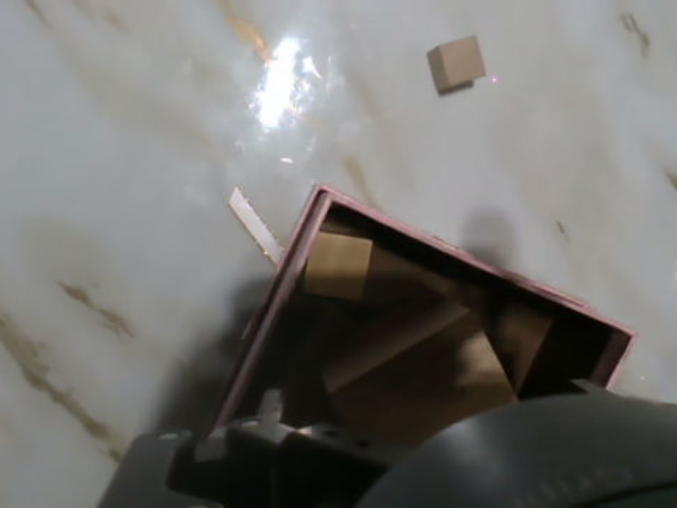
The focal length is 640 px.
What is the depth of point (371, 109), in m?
0.327
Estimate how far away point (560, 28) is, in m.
0.329
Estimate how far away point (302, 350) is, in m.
0.322
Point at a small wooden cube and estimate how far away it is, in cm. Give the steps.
Pixel: (457, 64)
Edge pixels: (431, 72), (481, 57)
Apparent span = sqrt((481 - 431)^2 + (72 - 57)^2) = 52 px
True span ≈ 2.5 cm
Depth = focal length * true span / apparent span = 640 * 2.5 / 52 = 30.8 cm
